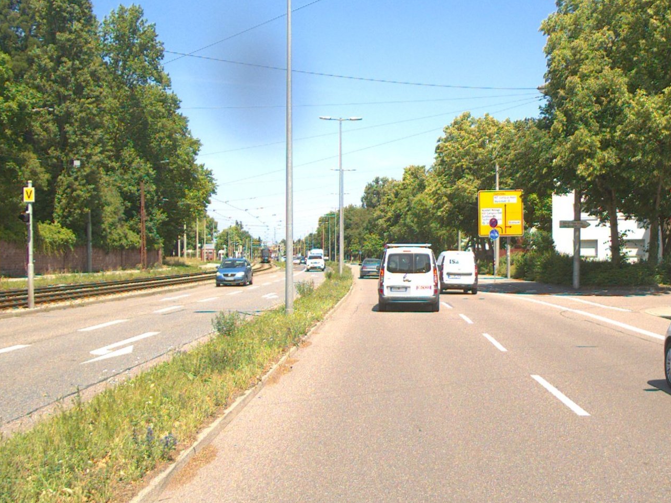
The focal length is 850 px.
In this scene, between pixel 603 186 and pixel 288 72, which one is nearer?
pixel 288 72

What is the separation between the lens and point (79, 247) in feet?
225

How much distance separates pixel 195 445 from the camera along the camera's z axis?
21.4 feet

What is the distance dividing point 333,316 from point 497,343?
710cm

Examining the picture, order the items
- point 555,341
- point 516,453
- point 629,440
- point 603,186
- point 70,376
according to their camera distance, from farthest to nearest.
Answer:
point 603,186 > point 555,341 > point 70,376 > point 629,440 > point 516,453

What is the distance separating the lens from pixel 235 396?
8668 mm

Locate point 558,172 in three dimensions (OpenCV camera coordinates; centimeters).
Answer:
(999, -341, 3746)

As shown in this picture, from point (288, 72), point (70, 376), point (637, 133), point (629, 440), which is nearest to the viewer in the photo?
point (629, 440)

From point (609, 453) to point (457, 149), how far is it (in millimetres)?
64085

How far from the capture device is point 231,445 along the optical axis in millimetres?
7080

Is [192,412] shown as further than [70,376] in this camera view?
No

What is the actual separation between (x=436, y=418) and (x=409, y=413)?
298 mm

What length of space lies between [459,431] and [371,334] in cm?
902

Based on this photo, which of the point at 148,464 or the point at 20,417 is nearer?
the point at 148,464

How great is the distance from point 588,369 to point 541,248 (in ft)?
144

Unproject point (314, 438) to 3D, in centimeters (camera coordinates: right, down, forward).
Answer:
(-17, 150, 719)

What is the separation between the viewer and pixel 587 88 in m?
36.9

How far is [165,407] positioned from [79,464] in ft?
4.44

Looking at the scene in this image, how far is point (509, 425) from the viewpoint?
7.70 meters

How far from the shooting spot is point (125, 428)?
22.4 feet

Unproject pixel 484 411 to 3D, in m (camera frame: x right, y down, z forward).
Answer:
(1.48, 1.52, 8.36)

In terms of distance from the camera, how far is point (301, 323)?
652 inches

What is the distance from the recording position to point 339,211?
153ft
